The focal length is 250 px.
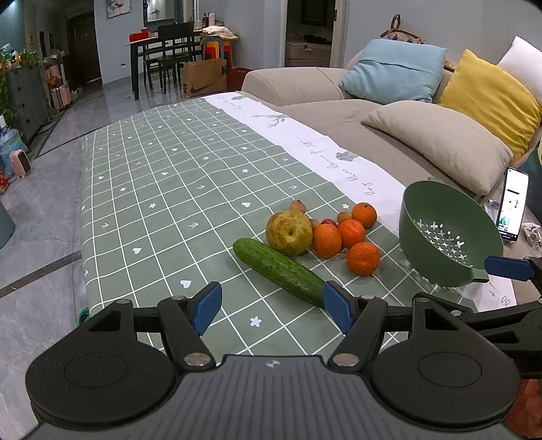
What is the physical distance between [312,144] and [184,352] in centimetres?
61.8

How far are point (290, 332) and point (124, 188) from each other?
16.98 inches

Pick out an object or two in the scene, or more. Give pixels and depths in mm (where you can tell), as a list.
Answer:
- yellow-green pear [289, 232]: 316 mm
- green colander bowl [444, 237]: 392 mm
- cucumber [279, 271]: 299 mm
- tiled floor [37, 217]
- green checked tablecloth [163, 190]: 459 mm

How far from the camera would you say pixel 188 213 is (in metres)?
0.412

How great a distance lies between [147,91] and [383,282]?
3537 millimetres

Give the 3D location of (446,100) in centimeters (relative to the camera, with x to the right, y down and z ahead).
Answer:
(70.8, -51.5, 75.2)

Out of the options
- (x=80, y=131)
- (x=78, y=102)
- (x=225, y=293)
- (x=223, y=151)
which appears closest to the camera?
(x=225, y=293)

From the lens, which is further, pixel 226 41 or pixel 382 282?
pixel 226 41

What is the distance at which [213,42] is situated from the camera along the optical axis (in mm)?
2194

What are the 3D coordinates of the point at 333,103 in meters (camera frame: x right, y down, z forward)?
(0.233, -0.471, 0.869)

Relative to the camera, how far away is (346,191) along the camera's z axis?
473 millimetres

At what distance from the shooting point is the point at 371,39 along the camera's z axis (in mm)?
1138

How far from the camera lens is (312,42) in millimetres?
3361

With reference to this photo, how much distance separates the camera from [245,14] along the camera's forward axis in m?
2.004

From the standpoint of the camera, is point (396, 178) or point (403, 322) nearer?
point (403, 322)

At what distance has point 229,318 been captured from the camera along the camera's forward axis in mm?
284

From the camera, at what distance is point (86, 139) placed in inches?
27.34

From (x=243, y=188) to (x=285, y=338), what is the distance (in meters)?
0.288
